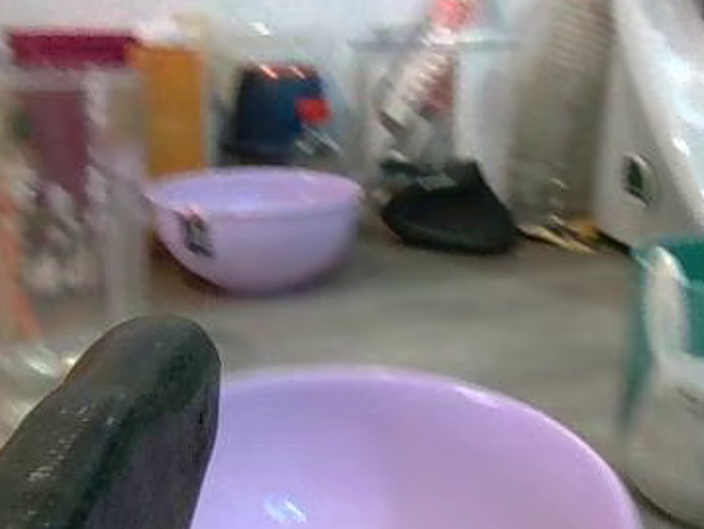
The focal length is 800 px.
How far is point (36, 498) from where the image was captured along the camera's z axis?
0.207ft

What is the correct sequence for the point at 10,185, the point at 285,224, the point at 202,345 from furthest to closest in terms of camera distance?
the point at 285,224 → the point at 10,185 → the point at 202,345

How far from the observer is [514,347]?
1.416ft

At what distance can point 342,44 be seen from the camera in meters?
0.669

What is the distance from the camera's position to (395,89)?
0.646m

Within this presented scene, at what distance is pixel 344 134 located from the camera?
25.90 inches

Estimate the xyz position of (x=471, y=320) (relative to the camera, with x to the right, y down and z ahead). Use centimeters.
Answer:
(7.2, 3.4, 47.4)

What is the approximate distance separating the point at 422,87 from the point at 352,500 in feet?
1.505

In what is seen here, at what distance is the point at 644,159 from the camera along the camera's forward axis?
20.71 inches

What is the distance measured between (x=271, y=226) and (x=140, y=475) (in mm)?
408

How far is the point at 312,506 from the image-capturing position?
9.19 inches

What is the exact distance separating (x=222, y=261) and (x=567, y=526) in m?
0.335

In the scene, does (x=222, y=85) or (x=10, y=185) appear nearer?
(x=10, y=185)

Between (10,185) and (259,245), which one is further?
(259,245)

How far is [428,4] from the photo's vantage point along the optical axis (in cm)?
69.0

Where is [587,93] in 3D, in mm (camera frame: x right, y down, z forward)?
(199, -145, 668)

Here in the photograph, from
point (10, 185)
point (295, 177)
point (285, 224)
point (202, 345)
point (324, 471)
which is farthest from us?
point (295, 177)

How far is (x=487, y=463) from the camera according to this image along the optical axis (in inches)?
8.70

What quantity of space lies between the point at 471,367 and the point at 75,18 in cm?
44.4

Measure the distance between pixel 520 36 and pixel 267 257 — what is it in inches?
13.32

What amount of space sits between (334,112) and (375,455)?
449mm

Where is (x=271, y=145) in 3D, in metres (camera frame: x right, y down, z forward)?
(-0.059, -0.089, 0.617)

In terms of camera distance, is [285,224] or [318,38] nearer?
[285,224]
